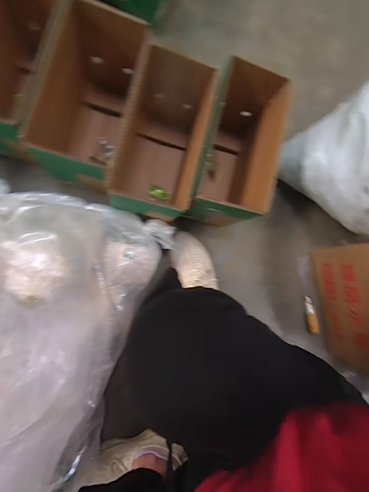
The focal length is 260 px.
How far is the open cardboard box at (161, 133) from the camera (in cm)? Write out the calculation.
Opposite edges: (184, 56), (138, 214)
Actual size ≈ 35.1 cm
Size in the image = √((184 − 138)² + (214 − 56)²) = 165 px
Depth = focal length × actual size / size in the image = 260 × 35.1 / 165 = 55.3 cm
